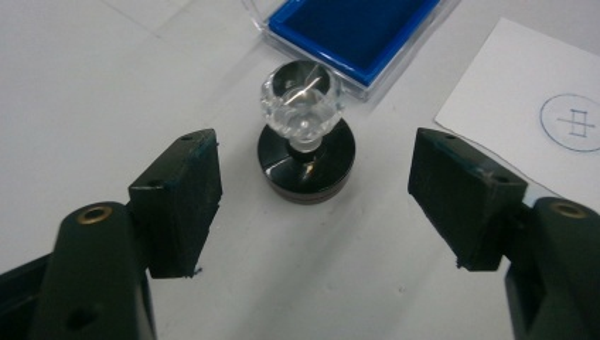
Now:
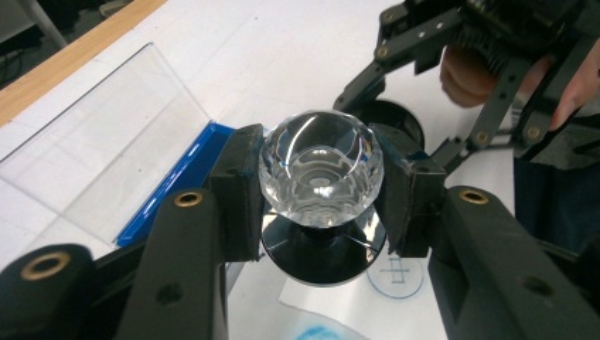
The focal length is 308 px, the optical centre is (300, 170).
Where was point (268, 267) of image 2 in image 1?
[424, 87]
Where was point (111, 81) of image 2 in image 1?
out of view
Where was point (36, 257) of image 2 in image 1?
on the gripper
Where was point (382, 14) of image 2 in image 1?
out of view
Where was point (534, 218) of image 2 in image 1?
out of view
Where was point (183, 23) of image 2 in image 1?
out of view
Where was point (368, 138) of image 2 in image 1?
moved
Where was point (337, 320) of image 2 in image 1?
[497, 154]
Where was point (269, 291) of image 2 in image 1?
[424, 109]
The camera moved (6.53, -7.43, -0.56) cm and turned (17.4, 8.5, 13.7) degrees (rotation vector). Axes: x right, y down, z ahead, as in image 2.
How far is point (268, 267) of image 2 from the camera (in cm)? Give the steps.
Match in image 1: (424, 87)
Lens distortion: small
Without the rotation = (424, 87) rotated by (-17.4, -8.5, -13.7) degrees = (359, 164)
Parallax in y = 164 - 267 = -103 px
Pixels from centre = 164 - 170 = -6 px
Depth = (focal length * move down - pixels from centre * move ahead) / parallax = (308 * (-7.43) - (-6) * (-0.56)) / (-103) = (-2288.44 - 3.36) / (-103) = -2291.8 / (-103) = 22.3 cm
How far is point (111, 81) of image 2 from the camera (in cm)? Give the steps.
Match in image 1: out of view, so can't triangulate
Estimated depth ~ 21.9 cm
